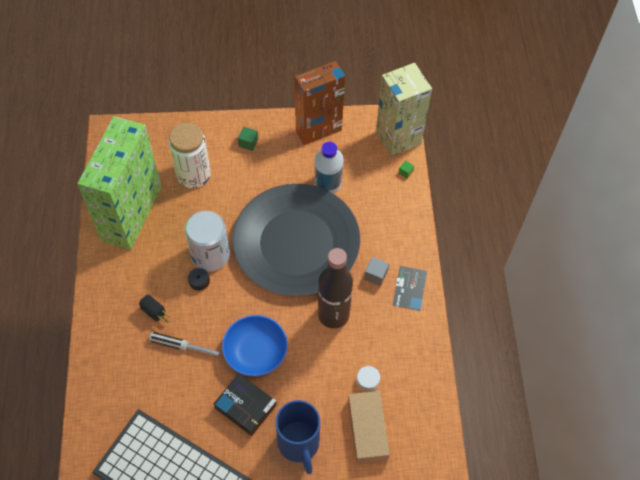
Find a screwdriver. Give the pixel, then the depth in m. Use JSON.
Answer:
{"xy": [179, 343], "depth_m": 1.614}

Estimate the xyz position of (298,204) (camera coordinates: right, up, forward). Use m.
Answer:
(-0.043, 0.070, 1.770)

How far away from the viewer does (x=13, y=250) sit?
266.4 cm

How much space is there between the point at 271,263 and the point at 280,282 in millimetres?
49

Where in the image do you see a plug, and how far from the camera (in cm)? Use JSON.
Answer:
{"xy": [153, 308], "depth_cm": 162.8}

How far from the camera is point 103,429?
1556 millimetres

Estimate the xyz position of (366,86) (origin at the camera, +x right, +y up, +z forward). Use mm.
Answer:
(155, 510, 2976)

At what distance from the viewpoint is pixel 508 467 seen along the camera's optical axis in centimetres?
237.2

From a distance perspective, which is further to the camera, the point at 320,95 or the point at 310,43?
the point at 310,43

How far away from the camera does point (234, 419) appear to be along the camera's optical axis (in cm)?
153.9

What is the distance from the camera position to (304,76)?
1.71 metres

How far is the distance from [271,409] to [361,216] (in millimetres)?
432

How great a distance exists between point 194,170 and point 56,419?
1.03 m

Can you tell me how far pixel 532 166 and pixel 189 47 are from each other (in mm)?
1213

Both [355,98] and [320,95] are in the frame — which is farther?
[355,98]

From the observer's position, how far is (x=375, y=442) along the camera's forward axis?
1.52 meters

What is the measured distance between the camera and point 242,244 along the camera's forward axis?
171.7 centimetres

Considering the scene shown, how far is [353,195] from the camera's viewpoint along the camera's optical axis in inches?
70.52

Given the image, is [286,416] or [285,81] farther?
[285,81]
